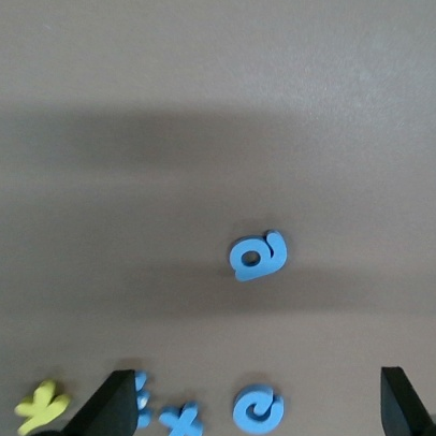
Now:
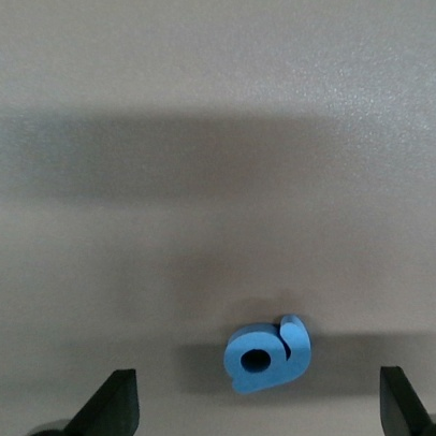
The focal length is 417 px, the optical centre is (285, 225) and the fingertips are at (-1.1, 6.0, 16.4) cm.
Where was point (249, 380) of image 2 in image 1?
[248, 271]
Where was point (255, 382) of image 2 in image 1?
[250, 273]
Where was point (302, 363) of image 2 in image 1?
[281, 259]
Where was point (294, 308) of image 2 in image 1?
[278, 226]
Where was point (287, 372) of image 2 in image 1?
[271, 266]
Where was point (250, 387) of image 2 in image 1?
[247, 276]
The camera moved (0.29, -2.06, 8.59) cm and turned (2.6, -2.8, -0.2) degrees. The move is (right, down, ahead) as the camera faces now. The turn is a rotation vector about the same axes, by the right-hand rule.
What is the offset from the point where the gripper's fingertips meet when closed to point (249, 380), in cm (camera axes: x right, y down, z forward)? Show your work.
Match in image 1: (248, 271)
Lens distortion: small
Corrected for the turn = (248, 271) rotated by (-2.6, 2.8, 0.2) degrees = (268, 290)
Shift in y = 290 - 380 = -90 px
Pixels from centre = 290 - 225 = 65 px
Depth = (focal length * move down - pixels from centre * move ahead) / shift = (417 * (-2.06) - 65 * 8.59) / (-90) = (-859.02 - 558.35) / (-90) = -1417.37 / (-90) = 15.7 cm
Right of the camera = (x - centre x) * depth / focal length = (249 - 285) * 15.7 / 417 = -1.4 cm
Down from the camera = (y - centre y) * depth / focal length = (380 - 225) * 15.7 / 417 = 5.8 cm
From the fingertips = (right, down, depth) - fingertips = (-1.4, 5.8, 15.7) - (-1.1, 6.0, 16.4) = (-0.3, -0.2, -0.7) cm
Would the fingertips close on that exact spot? yes
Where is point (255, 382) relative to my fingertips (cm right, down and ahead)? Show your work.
Match in image 1: (250, 273)
Lens distortion: small
Corrected for the turn = (250, 273) rotated by (-2.6, 2.8, 0.2) degrees = (270, 292)
Shift in y = 292 - 382 = -90 px
Pixels from centre = 292 - 225 = 67 px
Depth = (focal length * move down - pixels from centre * move ahead) / shift = (417 * (-2.06) - 67 * 8.59) / (-90) = (-859.02 - 575.53) / (-90) = -1434.55 / (-90) = 15.9 cm
Right of the camera = (x - centre x) * depth / focal length = (255 - 285) * 15.9 / 417 = -1.1 cm
Down from the camera = (y - centre y) * depth / focal length = (382 - 225) * 15.9 / 417 = 6.0 cm
From the fingertips = (right, down, depth) - fingertips = (-1.1, 6.0, 15.9) - (-1.1, 6.0, 16.4) = (0.0, 0.0, -0.5) cm
Would the fingertips close on that exact spot? yes
